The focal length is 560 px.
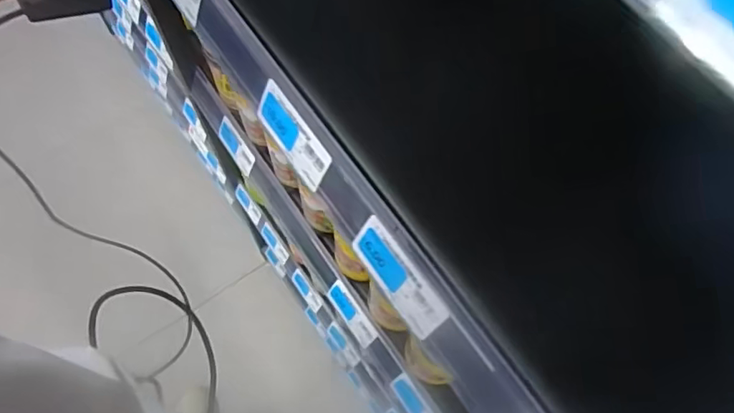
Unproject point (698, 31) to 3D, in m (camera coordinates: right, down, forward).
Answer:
(0.046, -0.025, 0.078)

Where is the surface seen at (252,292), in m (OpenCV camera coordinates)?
(-0.298, 0.224, 1.464)

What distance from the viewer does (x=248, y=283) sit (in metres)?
1.468

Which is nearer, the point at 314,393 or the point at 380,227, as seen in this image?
the point at 380,227

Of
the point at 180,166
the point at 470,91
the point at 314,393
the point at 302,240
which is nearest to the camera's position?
the point at 470,91

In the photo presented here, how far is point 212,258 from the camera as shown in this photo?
1520 mm

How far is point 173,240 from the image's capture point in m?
1.561

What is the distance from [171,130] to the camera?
1648mm

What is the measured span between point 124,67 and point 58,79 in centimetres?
21.6

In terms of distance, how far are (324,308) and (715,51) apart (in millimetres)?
943

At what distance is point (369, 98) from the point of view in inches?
20.41

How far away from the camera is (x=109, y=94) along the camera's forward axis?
1.854m

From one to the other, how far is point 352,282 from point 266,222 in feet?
1.466

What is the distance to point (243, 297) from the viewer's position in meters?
1.471

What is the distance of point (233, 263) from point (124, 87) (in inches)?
32.03

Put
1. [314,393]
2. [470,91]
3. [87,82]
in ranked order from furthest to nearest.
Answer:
[87,82] > [314,393] > [470,91]

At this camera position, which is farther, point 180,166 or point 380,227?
point 180,166

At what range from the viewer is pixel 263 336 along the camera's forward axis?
1446mm

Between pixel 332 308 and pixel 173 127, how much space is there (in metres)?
0.947

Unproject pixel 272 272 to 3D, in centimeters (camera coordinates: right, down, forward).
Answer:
(-24.1, 16.9, 143.7)

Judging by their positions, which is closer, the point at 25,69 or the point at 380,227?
the point at 380,227

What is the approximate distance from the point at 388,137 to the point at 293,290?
0.929 m

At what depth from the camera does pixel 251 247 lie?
146.1 cm
